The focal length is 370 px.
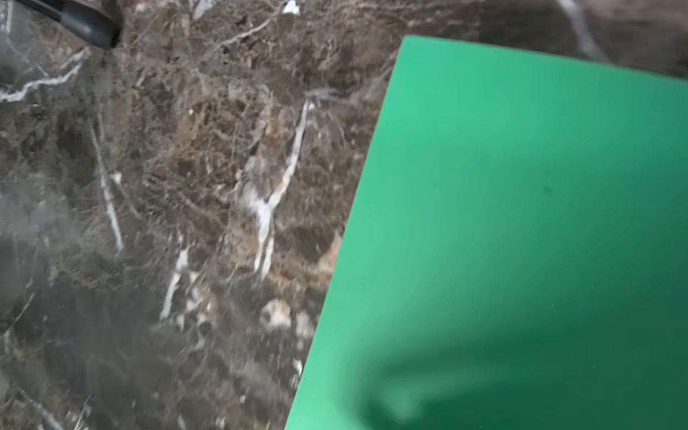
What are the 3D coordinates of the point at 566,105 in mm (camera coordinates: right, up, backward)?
(60, 27, -107)

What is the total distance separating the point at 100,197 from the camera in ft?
0.75

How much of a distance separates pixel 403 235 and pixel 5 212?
34.7 cm

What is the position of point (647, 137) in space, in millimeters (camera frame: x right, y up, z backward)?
(71, 16, -93)

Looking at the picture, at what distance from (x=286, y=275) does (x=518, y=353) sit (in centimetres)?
9.0

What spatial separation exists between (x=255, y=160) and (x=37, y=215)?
217 mm

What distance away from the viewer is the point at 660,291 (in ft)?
0.28

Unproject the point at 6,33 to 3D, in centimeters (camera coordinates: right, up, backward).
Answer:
(-29.2, 14.5, -32.4)

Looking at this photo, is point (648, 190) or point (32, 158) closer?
point (648, 190)

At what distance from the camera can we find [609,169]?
0.10 metres

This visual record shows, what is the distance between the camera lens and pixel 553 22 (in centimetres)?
11.7

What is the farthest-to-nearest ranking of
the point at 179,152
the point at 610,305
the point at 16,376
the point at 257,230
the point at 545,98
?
the point at 16,376 → the point at 179,152 → the point at 257,230 → the point at 545,98 → the point at 610,305

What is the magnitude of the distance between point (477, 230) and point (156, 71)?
191mm

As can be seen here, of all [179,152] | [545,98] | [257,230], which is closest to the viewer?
[545,98]

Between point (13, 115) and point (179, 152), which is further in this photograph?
point (13, 115)

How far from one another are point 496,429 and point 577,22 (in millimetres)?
108

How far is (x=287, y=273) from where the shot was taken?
0.15 metres

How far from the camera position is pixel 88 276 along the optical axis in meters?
0.23

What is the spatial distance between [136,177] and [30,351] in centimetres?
17.1

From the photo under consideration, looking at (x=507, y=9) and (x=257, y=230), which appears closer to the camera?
(x=507, y=9)

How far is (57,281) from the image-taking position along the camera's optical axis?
245mm

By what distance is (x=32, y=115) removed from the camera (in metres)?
0.29

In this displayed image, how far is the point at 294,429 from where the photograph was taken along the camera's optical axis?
0.14 m
